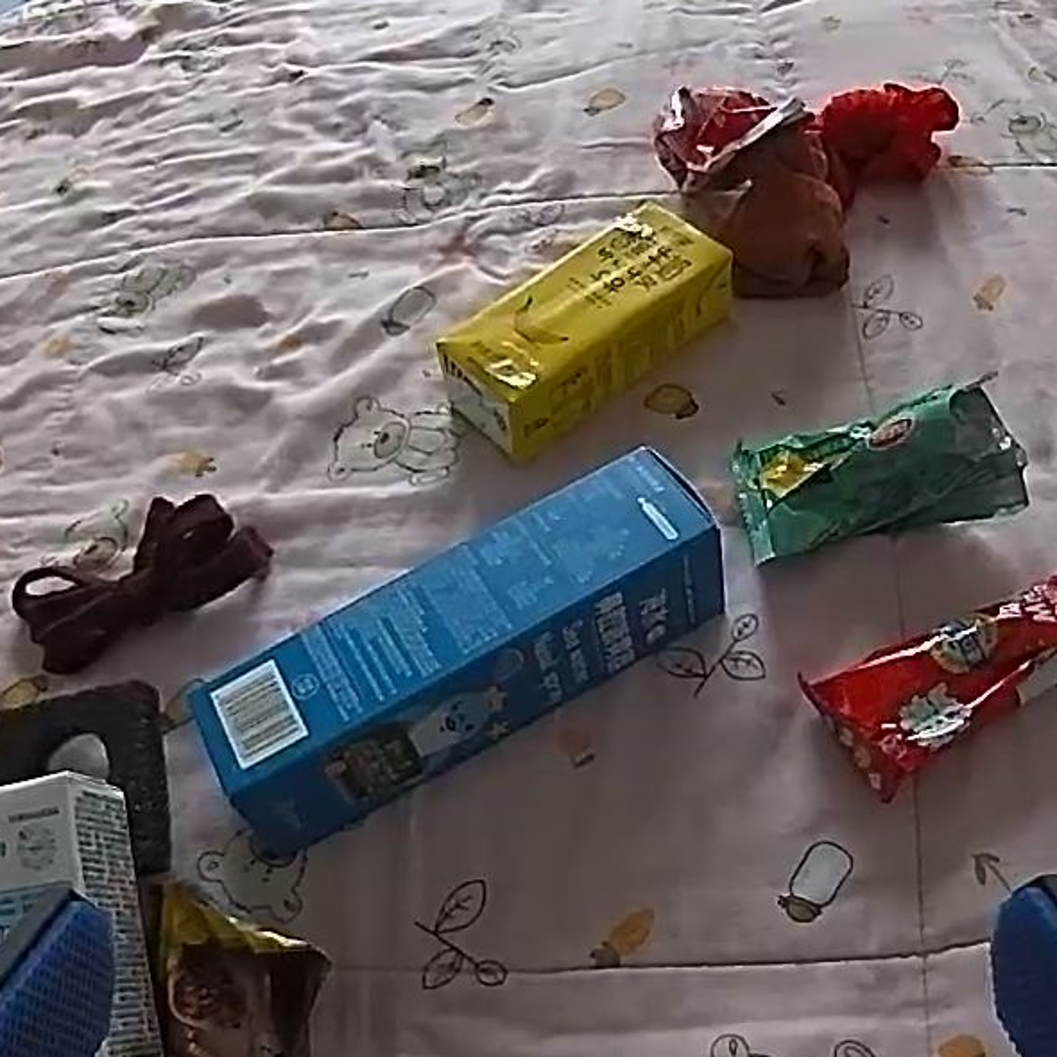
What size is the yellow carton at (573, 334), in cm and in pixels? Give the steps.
Real span ≈ 12.8 cm
Endpoints: (458, 415), (711, 239)
Apparent span = sqrt((711 - 458)^2 + (415 - 239)^2) = 308 px
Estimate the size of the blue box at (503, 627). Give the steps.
Real span ≈ 17.4 cm
Endpoints: (221, 784), (707, 515)
Apparent span = sqrt((707 - 221)^2 + (784 - 515)^2) = 555 px
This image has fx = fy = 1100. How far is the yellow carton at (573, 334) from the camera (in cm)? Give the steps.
Depth = focal length * real span / apparent span = 1100 * 12.8 / 308 = 45.7 cm
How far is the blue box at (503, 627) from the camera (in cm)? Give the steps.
Depth = focal length * real span / apparent span = 1100 * 17.4 / 555 = 34.5 cm
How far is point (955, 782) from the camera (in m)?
0.336
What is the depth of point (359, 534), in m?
0.421
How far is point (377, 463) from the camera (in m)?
0.439
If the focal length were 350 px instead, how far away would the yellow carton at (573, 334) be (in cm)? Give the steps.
Depth = focal length * real span / apparent span = 350 * 12.8 / 308 = 14.5 cm
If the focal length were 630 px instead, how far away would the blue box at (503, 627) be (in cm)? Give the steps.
Depth = focal length * real span / apparent span = 630 * 17.4 / 555 = 19.8 cm
